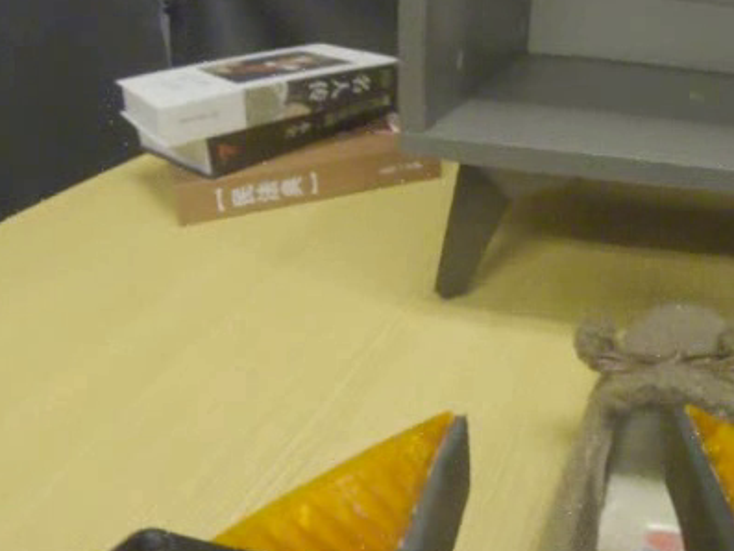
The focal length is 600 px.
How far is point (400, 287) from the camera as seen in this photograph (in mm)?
426

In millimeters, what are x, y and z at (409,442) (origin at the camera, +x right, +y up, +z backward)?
(8, -48, -144)

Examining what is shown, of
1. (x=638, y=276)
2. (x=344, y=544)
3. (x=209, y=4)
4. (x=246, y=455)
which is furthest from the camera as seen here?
(x=209, y=4)

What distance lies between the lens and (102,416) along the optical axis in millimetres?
326

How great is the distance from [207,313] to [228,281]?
1.69 inches

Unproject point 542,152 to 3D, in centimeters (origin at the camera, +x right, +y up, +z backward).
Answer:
(9.4, 7.6, -30.6)

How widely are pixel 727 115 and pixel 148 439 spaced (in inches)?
17.44

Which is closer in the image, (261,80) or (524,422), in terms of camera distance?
(524,422)

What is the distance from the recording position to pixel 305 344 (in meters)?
0.38

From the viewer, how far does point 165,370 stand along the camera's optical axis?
362 mm

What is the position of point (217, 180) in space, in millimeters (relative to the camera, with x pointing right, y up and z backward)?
(-141, 93, -531)

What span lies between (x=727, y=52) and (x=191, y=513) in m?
0.58

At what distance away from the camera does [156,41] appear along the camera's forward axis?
97.5 centimetres

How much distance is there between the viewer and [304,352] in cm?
37.4

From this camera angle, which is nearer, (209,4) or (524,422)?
(524,422)

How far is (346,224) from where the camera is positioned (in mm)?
518

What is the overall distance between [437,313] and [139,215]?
32.5 cm

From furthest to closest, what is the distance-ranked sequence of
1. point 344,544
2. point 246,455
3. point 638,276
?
1. point 638,276
2. point 246,455
3. point 344,544

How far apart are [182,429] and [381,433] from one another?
0.377 feet

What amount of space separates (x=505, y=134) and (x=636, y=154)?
7.7 cm

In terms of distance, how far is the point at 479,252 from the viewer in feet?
1.30

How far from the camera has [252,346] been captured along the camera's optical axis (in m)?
0.38

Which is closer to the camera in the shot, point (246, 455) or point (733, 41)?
point (246, 455)
